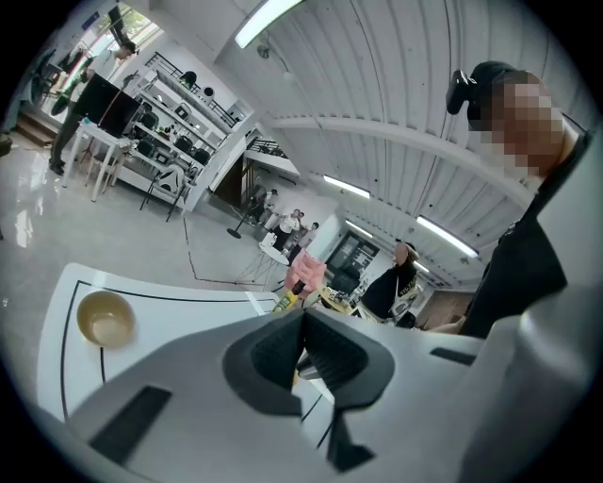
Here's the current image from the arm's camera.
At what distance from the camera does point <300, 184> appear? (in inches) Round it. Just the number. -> 172
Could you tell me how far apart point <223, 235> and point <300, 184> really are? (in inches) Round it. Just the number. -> 110
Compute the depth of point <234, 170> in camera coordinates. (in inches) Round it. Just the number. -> 196
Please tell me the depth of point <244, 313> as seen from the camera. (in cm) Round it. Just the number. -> 45
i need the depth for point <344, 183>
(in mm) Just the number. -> 2742
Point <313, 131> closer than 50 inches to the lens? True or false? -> False.
